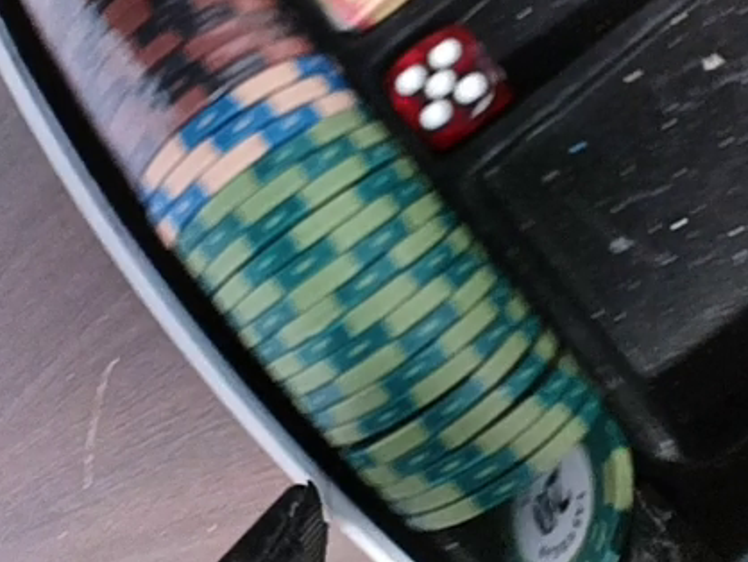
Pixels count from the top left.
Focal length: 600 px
Check: the greenish round poker chip at (573, 516) lies to the left of the end effector? Yes or no?
=> No.
The distance from the gripper fingertips to the red die is what, in inches? No need to be exact.
=> 3
